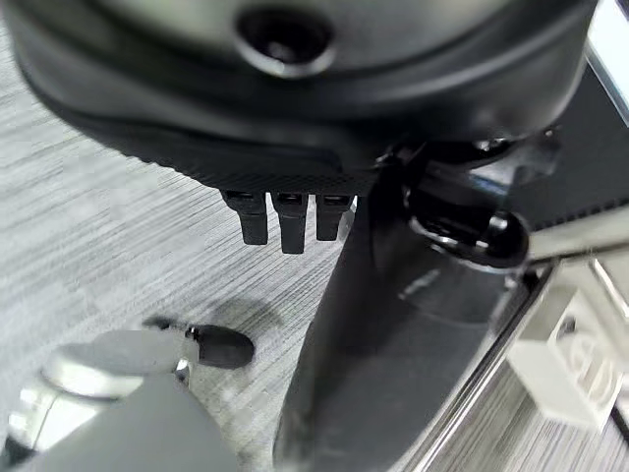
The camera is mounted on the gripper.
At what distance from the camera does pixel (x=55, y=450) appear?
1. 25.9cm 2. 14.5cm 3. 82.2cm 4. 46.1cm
2
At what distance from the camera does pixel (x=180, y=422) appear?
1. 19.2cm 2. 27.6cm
1
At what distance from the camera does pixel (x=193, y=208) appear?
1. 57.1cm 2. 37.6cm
1
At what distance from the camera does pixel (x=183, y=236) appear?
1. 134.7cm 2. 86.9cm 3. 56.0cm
3
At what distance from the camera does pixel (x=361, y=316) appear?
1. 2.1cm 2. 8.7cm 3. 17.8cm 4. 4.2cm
2
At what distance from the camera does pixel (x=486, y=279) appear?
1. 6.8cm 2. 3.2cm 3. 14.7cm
1
